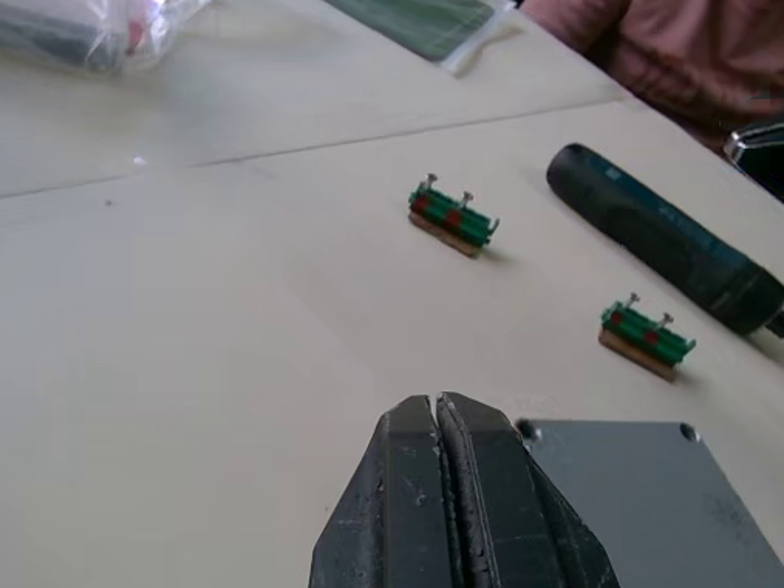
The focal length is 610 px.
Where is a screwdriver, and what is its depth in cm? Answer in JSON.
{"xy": [668, 248], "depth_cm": 39.9}
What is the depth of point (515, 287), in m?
0.336
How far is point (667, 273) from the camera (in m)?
0.404
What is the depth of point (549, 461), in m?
0.174
